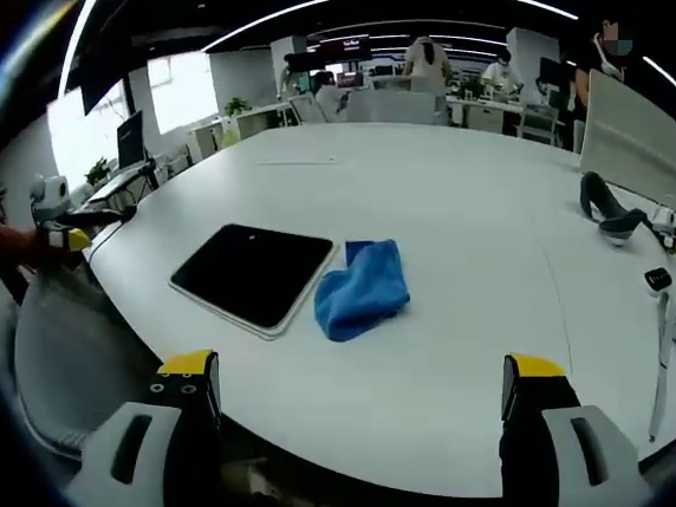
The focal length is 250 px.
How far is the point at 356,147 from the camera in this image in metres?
0.73

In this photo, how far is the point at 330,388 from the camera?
0.631 feet

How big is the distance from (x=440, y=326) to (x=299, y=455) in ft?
0.58

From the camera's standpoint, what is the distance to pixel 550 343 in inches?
6.86

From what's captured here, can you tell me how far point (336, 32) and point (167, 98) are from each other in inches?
159.01

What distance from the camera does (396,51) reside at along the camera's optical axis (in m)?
4.26

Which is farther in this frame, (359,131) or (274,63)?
(274,63)

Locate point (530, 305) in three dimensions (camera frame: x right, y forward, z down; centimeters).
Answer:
(21.7, 21.6, 6.1)

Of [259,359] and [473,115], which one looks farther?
[473,115]

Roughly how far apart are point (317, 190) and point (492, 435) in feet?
1.59

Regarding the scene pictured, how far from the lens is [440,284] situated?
265 millimetres

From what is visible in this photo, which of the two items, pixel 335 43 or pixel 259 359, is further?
pixel 335 43

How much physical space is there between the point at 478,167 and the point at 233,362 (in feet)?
2.12

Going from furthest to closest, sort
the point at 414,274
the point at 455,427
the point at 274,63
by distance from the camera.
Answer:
the point at 274,63, the point at 414,274, the point at 455,427

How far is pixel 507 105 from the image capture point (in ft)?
6.68

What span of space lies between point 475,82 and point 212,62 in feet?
17.01

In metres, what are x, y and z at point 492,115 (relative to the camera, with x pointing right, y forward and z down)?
(1.690, 2.037, -1.521)

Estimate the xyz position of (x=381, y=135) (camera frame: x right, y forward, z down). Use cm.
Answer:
(15.7, 83.6, -43.7)

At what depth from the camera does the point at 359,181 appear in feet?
1.66

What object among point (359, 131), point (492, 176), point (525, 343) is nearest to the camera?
point (525, 343)

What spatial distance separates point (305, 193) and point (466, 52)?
19.327 ft

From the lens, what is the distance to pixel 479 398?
0.16 m

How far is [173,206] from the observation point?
585 millimetres
